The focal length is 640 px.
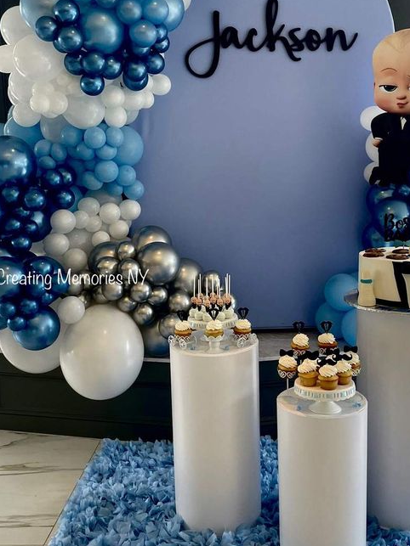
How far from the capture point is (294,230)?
3474 mm

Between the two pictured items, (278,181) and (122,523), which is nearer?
(122,523)

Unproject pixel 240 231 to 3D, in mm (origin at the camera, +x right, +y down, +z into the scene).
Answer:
(194, -229, 3486)

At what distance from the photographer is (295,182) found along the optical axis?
3.44m

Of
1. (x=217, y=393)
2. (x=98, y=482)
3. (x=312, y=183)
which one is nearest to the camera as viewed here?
(x=217, y=393)

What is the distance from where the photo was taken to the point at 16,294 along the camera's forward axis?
272cm

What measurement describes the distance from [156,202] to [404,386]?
1.76 meters

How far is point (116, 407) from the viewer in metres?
3.31

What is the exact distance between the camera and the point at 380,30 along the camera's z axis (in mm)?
3312

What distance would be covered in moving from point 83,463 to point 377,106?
2304 millimetres

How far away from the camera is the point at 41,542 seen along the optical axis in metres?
2.48

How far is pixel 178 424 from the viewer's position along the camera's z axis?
2.43 metres

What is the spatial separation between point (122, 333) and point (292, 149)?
1362mm

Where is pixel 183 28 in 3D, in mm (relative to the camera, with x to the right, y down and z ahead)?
(-115, -1301, 3356)

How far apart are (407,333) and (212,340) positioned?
2.32 feet

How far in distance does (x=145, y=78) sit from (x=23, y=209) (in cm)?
81

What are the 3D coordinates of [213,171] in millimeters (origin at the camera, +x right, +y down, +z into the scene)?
(49, -551, 3457)

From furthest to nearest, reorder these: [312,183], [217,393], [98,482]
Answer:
[312,183] → [98,482] → [217,393]

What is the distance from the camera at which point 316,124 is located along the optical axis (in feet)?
11.1

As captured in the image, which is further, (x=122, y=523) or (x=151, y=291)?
(x=151, y=291)

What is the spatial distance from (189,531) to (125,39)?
2.06m

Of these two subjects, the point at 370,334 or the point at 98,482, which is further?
the point at 98,482

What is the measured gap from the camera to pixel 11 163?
8.99ft
